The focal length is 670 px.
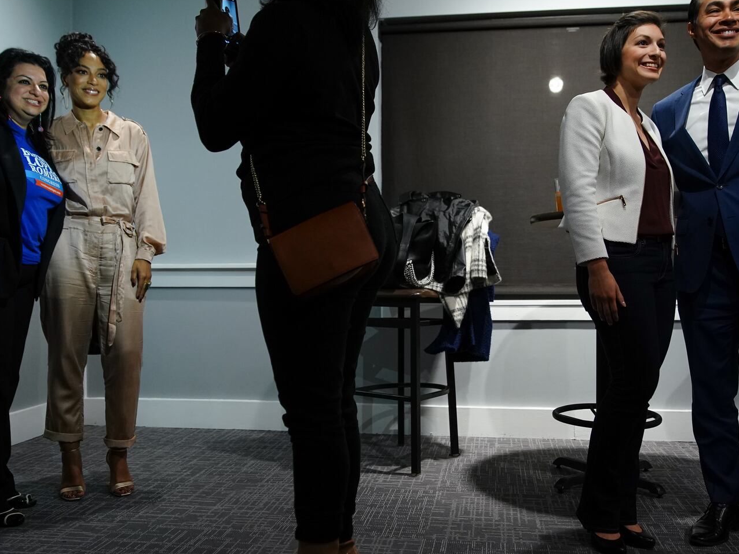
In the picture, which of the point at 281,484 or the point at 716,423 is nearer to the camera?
the point at 716,423

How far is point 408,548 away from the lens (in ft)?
6.28

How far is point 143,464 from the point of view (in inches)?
113

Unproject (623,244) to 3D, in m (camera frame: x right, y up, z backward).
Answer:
(0.68, 0.09, -1.78)

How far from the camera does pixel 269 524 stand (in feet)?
6.97

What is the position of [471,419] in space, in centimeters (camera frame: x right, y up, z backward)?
(52, -73, -340)

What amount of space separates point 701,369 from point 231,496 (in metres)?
1.64

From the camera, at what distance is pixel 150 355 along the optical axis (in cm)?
371

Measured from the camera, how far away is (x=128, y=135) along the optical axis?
2574mm

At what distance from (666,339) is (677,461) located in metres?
1.34

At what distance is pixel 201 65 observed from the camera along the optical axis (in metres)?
1.18

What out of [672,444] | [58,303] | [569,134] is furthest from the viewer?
[672,444]

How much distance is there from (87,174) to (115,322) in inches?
21.7

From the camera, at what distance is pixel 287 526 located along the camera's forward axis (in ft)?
6.92

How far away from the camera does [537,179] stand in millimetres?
3494

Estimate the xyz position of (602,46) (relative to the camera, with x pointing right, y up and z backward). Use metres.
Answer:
(0.71, 0.70, -2.01)

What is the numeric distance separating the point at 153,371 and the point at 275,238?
285 centimetres

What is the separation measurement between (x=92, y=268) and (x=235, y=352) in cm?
133

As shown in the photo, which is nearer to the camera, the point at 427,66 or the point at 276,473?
the point at 276,473

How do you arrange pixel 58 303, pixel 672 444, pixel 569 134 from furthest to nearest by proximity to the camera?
pixel 672 444 → pixel 58 303 → pixel 569 134

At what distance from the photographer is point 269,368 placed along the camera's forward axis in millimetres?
3619

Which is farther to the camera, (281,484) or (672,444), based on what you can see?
(672,444)

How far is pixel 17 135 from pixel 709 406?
2438 millimetres
